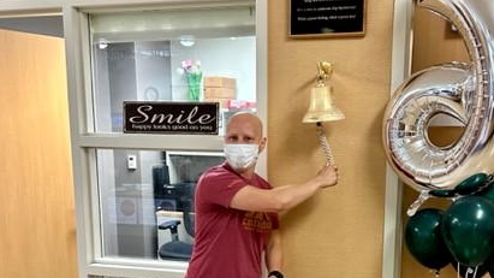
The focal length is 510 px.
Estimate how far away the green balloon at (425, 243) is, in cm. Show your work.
Edge pixels: (432, 207), (432, 270)
Real size ≈ 24.6 cm
Size in the image = 270 − 207 = 63 px
Depth = focal length × real size / size in the image = 510 × 24.6 / 63 = 199.1 cm
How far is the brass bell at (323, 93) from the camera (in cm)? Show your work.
Edge pixels: (322, 61), (322, 124)
Real size ≈ 25.5 cm
Size in the image = 124 − 61 = 63 px
Depth = focal length × real size / size in the image = 510 × 25.5 / 63 = 206.4 cm
